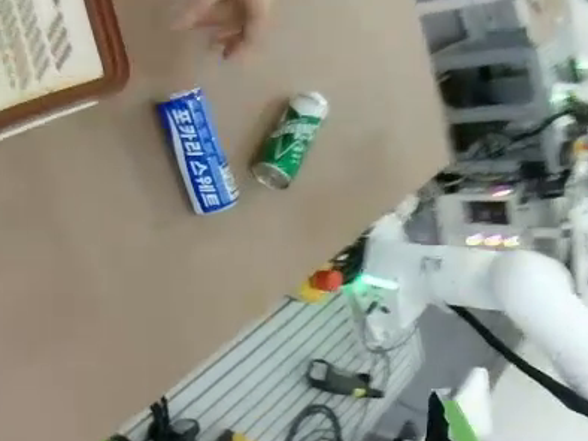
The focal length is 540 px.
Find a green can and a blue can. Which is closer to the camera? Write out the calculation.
Green can: pixel (287, 138), depth ~ 64.6 cm
Blue can: pixel (199, 151), depth ~ 55.5 cm
Comparison: 55.5 < 64.6
Closer to the camera: blue can
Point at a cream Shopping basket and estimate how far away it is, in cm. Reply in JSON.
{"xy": [85, 15], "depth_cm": 29.6}
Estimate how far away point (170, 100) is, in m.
0.536
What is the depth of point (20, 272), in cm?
48.0
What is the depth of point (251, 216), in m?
0.672
